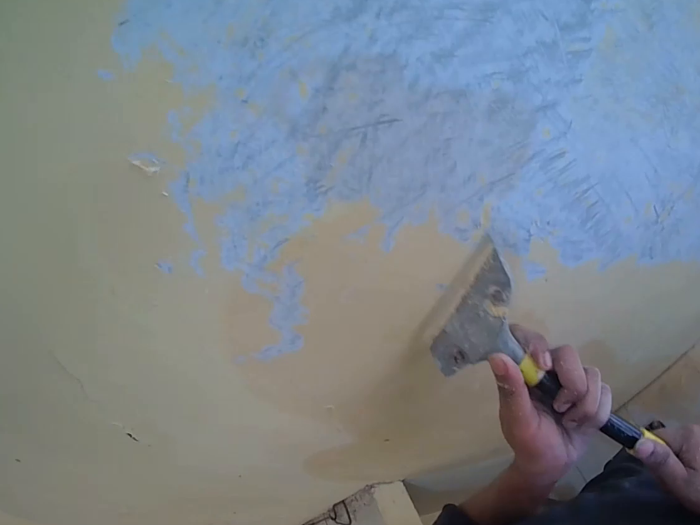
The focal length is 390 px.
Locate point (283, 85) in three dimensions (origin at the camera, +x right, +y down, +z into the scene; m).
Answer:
(-0.030, -0.070, 0.144)

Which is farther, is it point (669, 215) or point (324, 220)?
point (669, 215)

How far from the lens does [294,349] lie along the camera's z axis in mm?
268

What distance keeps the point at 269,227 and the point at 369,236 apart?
0.183 feet

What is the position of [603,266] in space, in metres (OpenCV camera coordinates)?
(0.233, 0.005, 0.303)

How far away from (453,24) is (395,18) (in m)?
0.026

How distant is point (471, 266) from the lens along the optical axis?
0.246 metres

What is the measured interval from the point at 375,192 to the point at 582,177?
0.142m

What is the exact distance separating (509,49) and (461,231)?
0.371ft

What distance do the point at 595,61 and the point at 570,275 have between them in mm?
200

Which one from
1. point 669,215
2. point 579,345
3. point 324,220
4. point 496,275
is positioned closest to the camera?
point 324,220

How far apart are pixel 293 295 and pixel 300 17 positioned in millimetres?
153

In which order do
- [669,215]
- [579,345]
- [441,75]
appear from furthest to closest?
1. [579,345]
2. [669,215]
3. [441,75]

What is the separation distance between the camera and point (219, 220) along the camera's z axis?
182 mm

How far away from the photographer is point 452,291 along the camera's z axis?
25.9 cm

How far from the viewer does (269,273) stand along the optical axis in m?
0.214

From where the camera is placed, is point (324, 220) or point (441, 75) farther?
point (324, 220)

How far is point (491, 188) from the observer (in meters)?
0.207

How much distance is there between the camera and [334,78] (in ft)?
0.480

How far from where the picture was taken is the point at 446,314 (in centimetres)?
26.7

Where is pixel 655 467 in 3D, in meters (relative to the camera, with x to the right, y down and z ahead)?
(0.221, 0.168, 0.196)

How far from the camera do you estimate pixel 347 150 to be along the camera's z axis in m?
0.172
